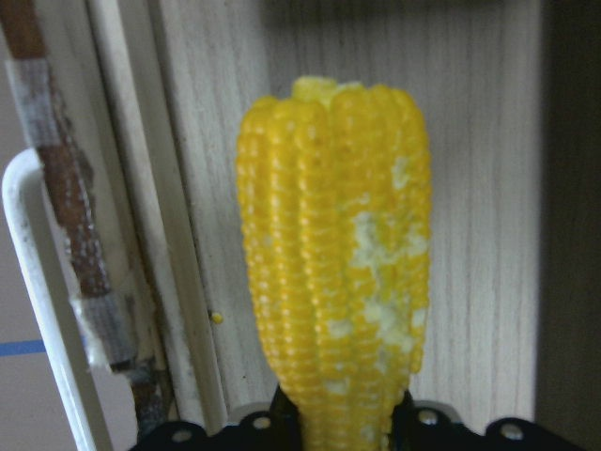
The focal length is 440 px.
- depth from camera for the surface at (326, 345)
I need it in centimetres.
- About 11.1 cm from the camera.
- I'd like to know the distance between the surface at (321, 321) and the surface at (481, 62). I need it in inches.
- It's about 5.2 in.
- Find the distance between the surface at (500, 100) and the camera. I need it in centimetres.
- 18.2 cm or so.
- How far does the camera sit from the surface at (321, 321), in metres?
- About 0.110 m.
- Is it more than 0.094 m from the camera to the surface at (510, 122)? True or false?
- true
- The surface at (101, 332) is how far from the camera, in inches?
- Close to 4.7 in.
